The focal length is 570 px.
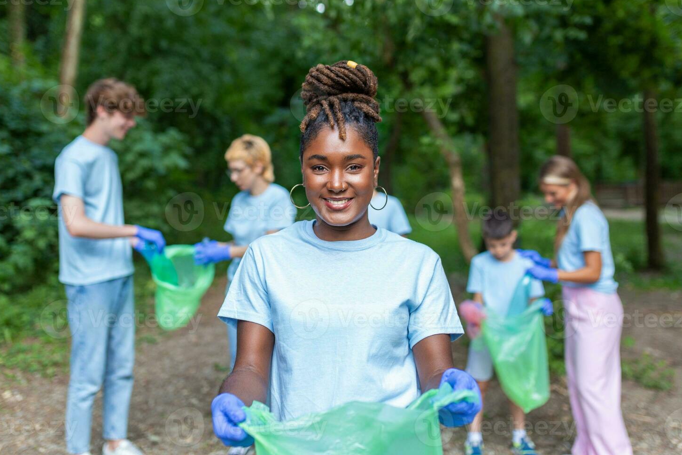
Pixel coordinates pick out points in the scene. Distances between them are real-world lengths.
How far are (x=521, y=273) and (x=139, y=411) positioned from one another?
2806 millimetres

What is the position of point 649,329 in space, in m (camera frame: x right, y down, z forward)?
(3.32, 1.10, 6.18)

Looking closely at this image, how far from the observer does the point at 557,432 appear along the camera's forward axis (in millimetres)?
3758

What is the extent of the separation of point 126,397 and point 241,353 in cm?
200

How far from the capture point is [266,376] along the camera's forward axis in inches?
60.4

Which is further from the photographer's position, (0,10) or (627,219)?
(627,219)

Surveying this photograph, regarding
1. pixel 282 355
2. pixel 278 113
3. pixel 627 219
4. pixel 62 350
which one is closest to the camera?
pixel 282 355

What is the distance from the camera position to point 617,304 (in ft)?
10.2

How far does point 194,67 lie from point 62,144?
156 inches

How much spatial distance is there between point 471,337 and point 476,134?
19.6 feet

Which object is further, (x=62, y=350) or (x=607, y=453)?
(x=62, y=350)

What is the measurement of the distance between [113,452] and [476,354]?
7.18ft

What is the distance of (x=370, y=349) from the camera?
1.46 meters

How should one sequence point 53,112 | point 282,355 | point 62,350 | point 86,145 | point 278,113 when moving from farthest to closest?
point 278,113
point 53,112
point 62,350
point 86,145
point 282,355

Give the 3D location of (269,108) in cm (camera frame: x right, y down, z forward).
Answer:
(-171, -286, 1379)

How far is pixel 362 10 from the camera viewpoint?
5067 mm

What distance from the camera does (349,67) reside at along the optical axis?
1561 mm

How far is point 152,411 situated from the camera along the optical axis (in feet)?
13.5

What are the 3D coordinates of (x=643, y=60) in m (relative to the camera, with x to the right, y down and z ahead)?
(3.86, -2.13, 7.34)

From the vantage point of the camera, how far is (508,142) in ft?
20.0

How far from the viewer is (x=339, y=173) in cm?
150

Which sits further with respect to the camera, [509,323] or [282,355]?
[509,323]

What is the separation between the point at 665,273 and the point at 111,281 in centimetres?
902
